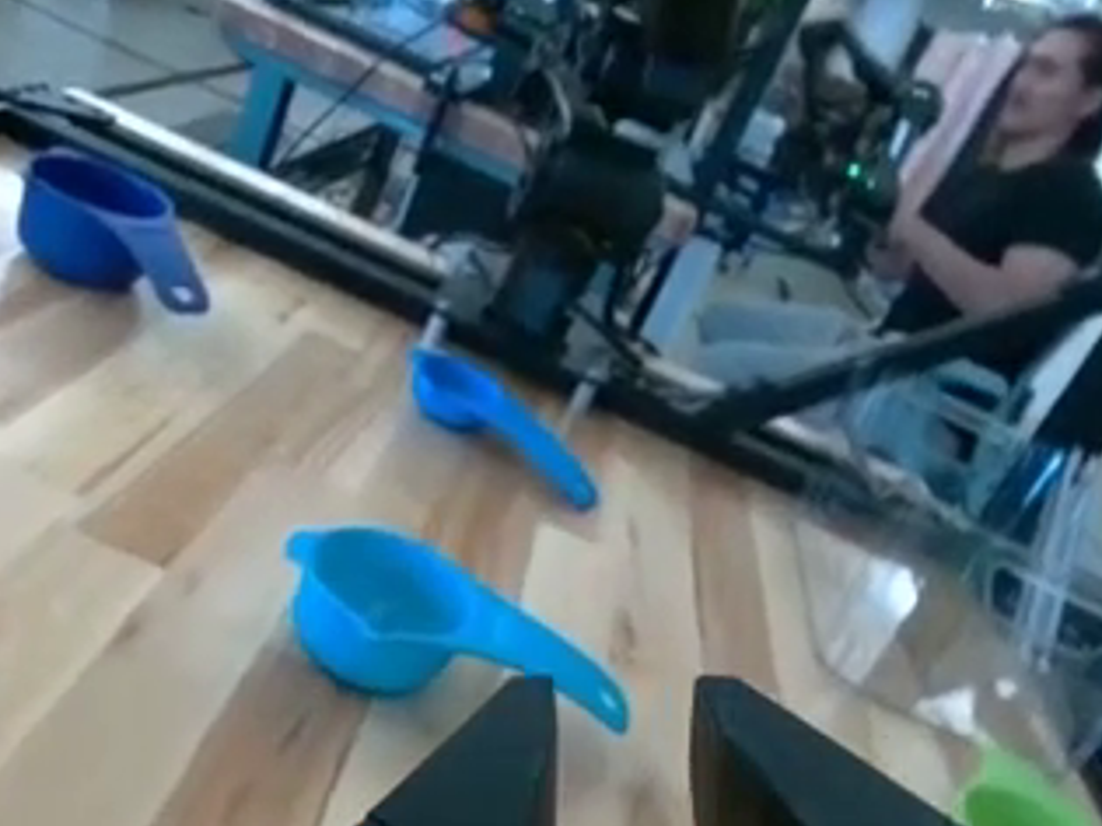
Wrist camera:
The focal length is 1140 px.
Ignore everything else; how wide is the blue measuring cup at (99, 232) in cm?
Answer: roughly 8.7 cm
